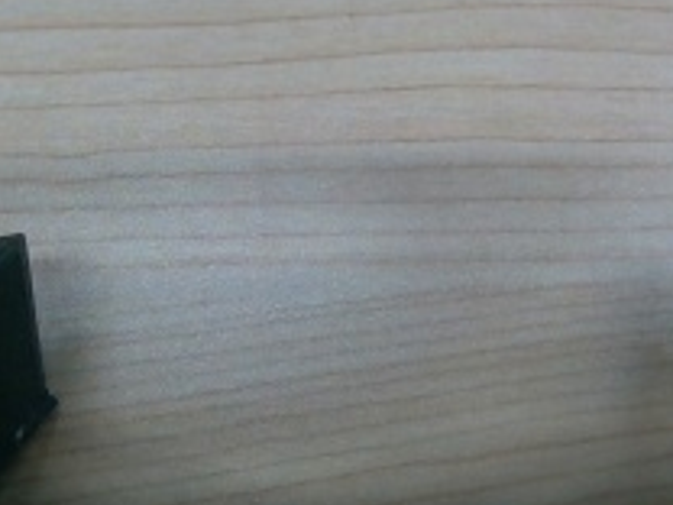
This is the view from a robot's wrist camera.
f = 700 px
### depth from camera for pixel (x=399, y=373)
10.9 centimetres

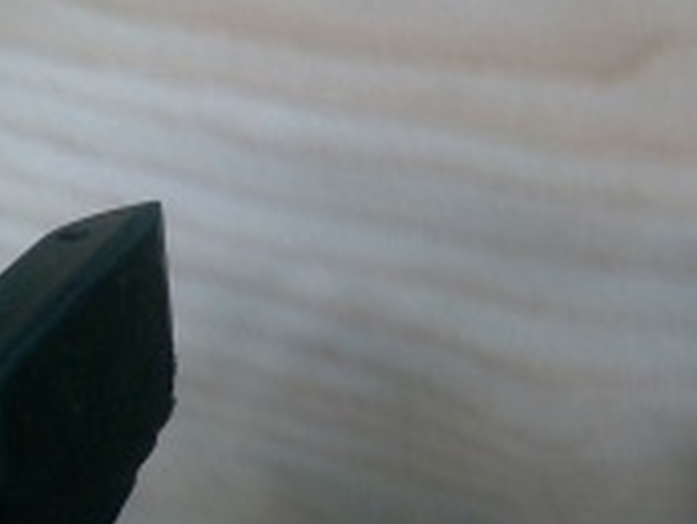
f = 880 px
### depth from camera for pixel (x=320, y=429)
13.2 centimetres

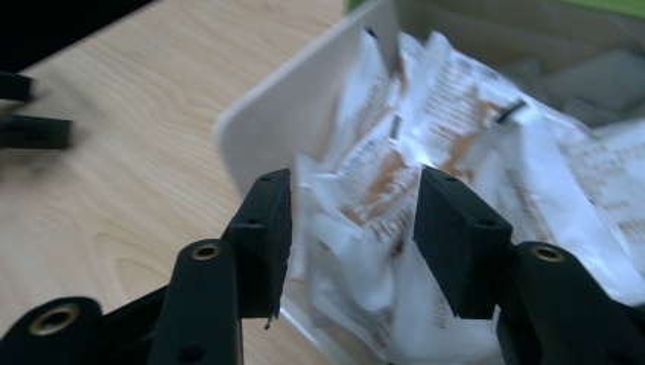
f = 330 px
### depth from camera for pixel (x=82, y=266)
20.4 centimetres

